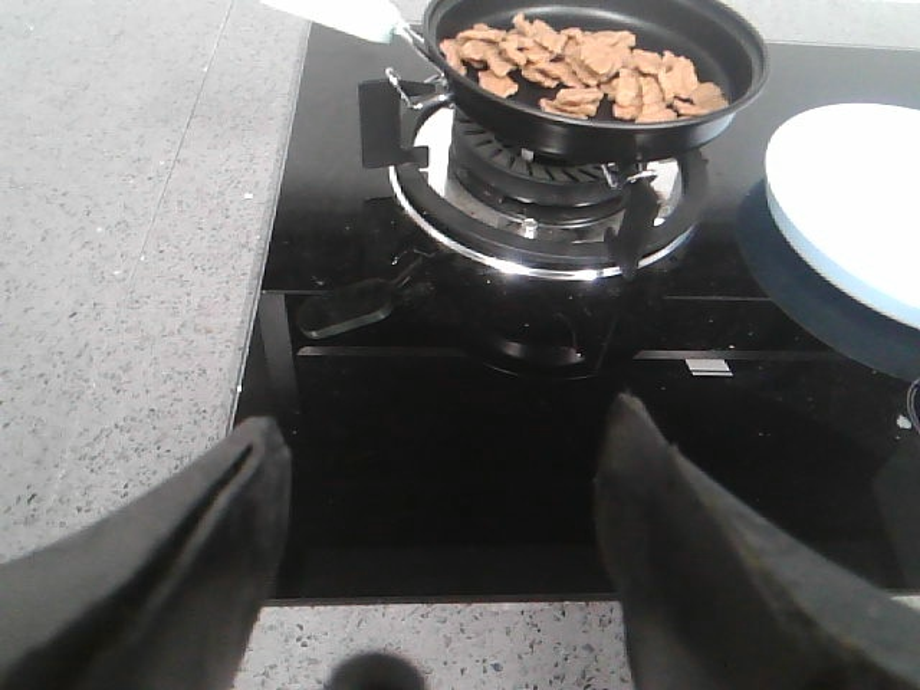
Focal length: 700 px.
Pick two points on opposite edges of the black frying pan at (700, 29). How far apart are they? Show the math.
Physical span ≈ 14.3 cm
Edge pixels: (449, 81), (764, 81)
Span in the image = 764 - 449 = 315 px
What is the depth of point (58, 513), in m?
0.258
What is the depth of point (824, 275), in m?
0.358
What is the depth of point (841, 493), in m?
0.284
